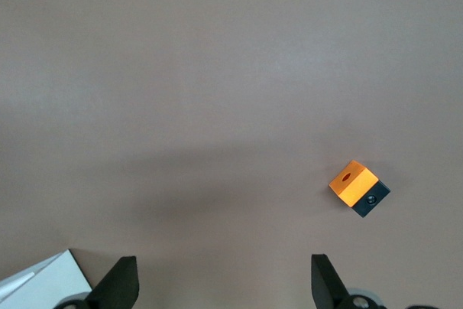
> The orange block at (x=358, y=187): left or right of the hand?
Right
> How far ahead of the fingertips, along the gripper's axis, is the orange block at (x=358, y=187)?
About 36.4 centimeters
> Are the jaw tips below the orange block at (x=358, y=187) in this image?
Yes
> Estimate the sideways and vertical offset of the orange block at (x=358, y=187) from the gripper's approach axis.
Right: 22.1 centimeters, down: 4.5 centimeters
